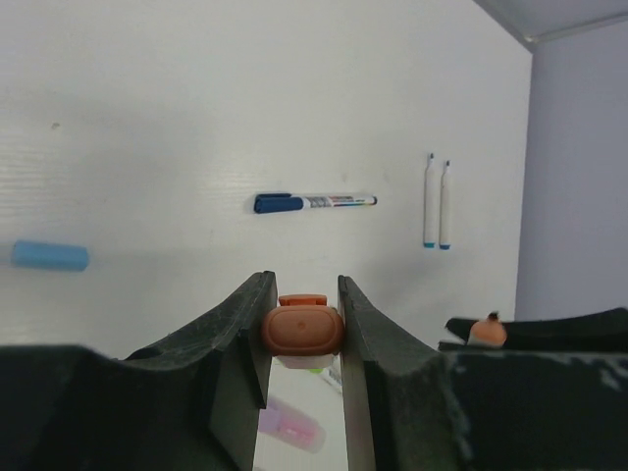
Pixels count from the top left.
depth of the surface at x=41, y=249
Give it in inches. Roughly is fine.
Approximately 7 in.

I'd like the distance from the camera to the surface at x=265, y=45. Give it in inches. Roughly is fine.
Approximately 11 in.

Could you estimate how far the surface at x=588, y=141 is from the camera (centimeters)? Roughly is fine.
Approximately 68 cm.

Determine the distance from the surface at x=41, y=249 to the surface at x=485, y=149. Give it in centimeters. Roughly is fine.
Approximately 56 cm.

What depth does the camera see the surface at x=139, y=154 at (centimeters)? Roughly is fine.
Approximately 22 cm.

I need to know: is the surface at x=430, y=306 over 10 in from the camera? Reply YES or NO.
YES.

